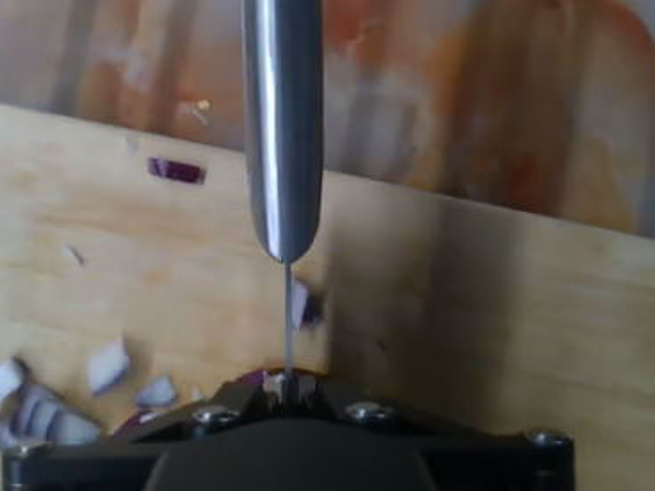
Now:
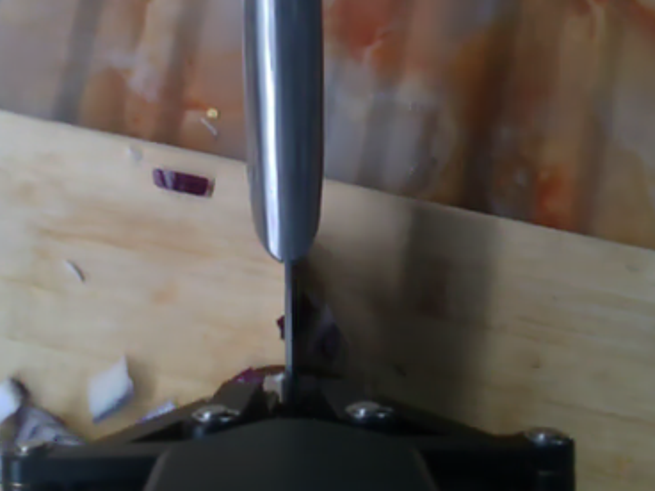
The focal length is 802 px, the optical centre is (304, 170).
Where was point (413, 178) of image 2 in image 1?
[394, 165]
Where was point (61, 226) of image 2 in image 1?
[60, 213]
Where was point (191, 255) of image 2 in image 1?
[184, 239]
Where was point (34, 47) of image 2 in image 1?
[31, 41]
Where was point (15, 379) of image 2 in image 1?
[16, 358]
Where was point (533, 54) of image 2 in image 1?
[506, 47]
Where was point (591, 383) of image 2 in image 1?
[560, 355]
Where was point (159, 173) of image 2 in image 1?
[153, 162]
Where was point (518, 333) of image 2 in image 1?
[492, 310]
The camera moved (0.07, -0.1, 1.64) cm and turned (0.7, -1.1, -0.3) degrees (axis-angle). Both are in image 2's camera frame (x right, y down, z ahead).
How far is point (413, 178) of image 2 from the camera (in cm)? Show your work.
Same point in image 1: (394, 165)
Lens distortion: small
With the camera's turn undone = (394, 165) rotated by (-0.7, 1.1, 0.3) degrees = (410, 175)
Disparity in x = 410 - 413 = -3 px, too small to triangulate
Depth ≈ 30.1 cm
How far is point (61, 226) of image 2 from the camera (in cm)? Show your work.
Same point in image 1: (60, 213)
Lens distortion: small
With the camera's turn undone = (60, 213) rotated by (-0.7, 1.1, 0.3) degrees = (76, 221)
Disparity in x = 76 - 61 = 15 px
Pixels from centre = 76 - 304 = -228 px
Depth = (focal length · move right - pixels from centre · move ahead) / disparity = (802 · 0.07 - (-228) · 1.64) / 15 = (56.14 - (-373.92)) / 15 = 430.06 / 15 = 28.7 cm
